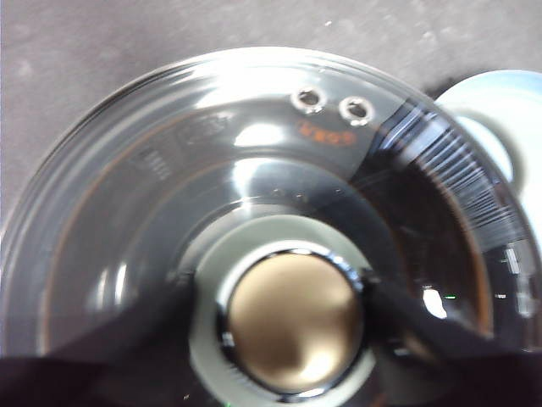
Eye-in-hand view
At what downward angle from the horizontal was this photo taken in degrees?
78
